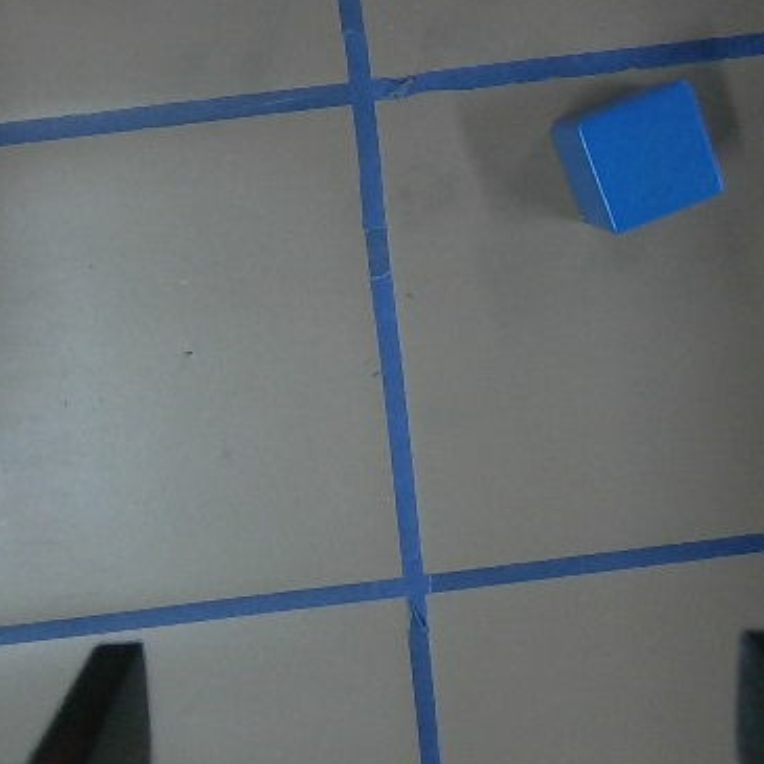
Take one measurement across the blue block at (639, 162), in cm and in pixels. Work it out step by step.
Actual size ≈ 5.0 cm
Opposite edges: (619, 102), (658, 217)
Size in the image = √((658 − 619)² + (217 − 102)²) = 121 px
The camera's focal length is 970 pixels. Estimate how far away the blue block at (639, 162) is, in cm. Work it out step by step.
Distance = focal length × actual size ÷ size in the image = 970 × 5.0 ÷ 121 = 40.1 cm
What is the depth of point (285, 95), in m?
0.44
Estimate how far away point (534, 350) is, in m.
0.46
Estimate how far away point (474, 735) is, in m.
0.50
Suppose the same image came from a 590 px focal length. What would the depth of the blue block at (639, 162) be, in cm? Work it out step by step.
Distance = focal length × actual size ÷ size in the image = 590 × 5.0 ÷ 121 = 24.4 cm
